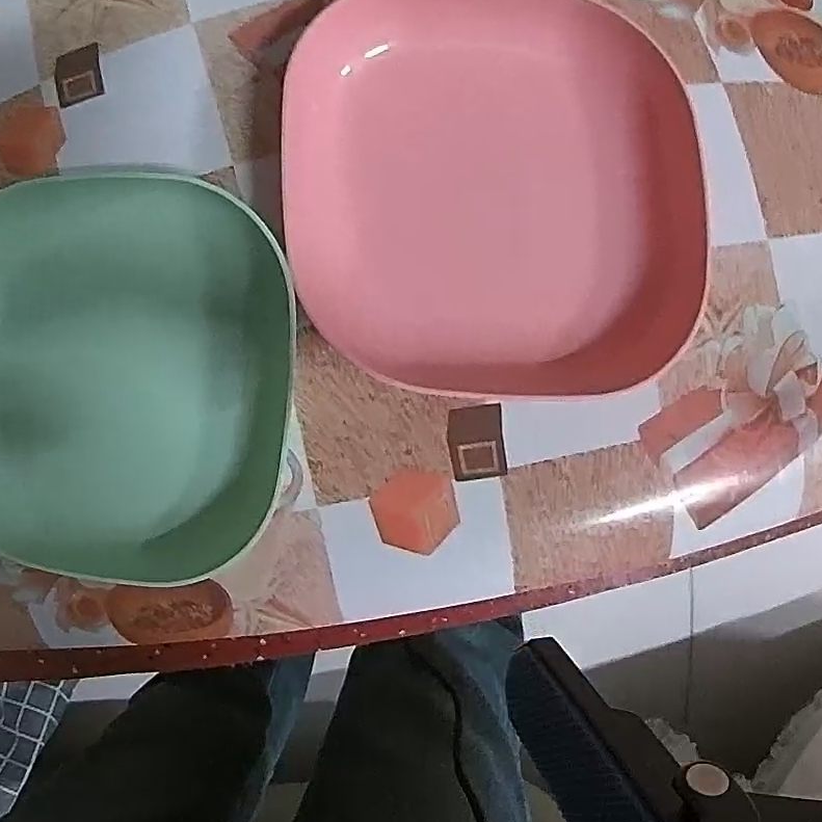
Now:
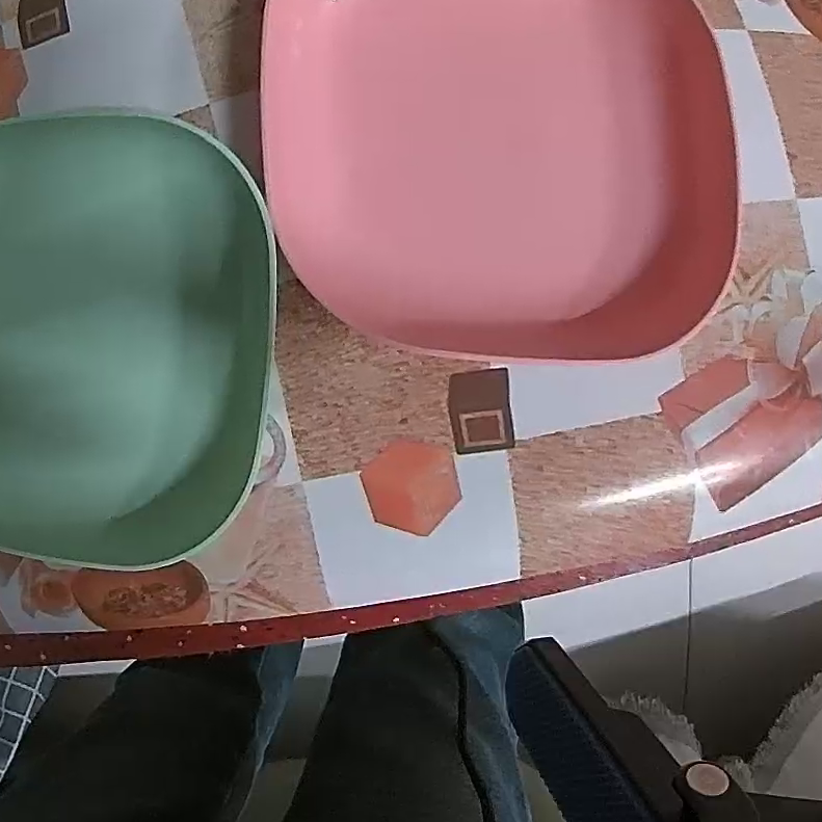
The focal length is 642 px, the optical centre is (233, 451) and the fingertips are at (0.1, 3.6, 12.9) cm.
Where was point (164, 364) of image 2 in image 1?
[193, 401]
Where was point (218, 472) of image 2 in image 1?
[242, 498]
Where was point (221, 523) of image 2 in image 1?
[245, 544]
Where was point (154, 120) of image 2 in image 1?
[182, 181]
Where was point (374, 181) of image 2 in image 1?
[382, 238]
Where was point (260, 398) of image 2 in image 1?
[281, 432]
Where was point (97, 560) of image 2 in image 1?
[129, 578]
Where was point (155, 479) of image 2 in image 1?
[183, 505]
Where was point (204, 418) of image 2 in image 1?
[229, 450]
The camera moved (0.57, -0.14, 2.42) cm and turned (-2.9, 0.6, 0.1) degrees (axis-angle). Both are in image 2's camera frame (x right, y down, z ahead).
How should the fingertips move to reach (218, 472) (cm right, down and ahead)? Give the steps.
Same point in image 1: (242, 498)
Lens distortion: small
With the camera's turn undone = (242, 498) rotated by (2.9, -0.6, -0.1) degrees = (235, 465)
Parallax in x = 235 − 218 = 17 px
Pixels from centre = 235 − 233 = 2 px
Depth = (focal length × move right − pixels from centre × move ahead) / parallax = (642 × 0.57 − 2 × 2.42) / 17 = (365.94 − 4.84) / 17 = 361.1 / 17 = 21.2 cm
Right of the camera = (x − centre x) × depth / focal length = (218 − 233) × 21.2 / 642 = -0.5 cm
Down from the camera = (y − centre y) × depth / focal length = (472 − 451) × 21.2 / 642 = 0.7 cm
From the fingertips = (right, down, depth) − fingertips = (-0.5, 0.7, 21.2) − (0.1, 3.6, 12.9) = (-0.6, -2.9, 8.3) cm
Is that point where the fingertips would close? no
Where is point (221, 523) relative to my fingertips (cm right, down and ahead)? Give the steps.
Same point in image 1: (245, 544)
Lens distortion: small
With the camera's turn undone = (245, 544) rotated by (2.9, -0.6, -0.1) degrees = (238, 511)
Parallax in x = 238 − 221 = 17 px
Pixels from centre = 238 − 233 = 5 px
Depth = (focal length × move right − pixels from centre × move ahead) / parallax = (642 × 0.57 − 5 × 2.42) / 17 = (365.94 − 12.1) / 17 = 353.84 / 17 = 20.8 cm
Right of the camera = (x − centre x) × depth / focal length = (221 − 233) × 20.8 / 642 = -0.4 cm
Down from the camera = (y − centre y) × depth / focal length = (523 − 451) × 20.8 / 642 = 2.3 cm
From the fingertips = (right, down, depth) − fingertips = (-0.4, 2.3, 20.8) − (0.1, 3.6, 12.9) = (-0.5, -1.3, 7.9) cm
Is that point where the fingertips would close? no
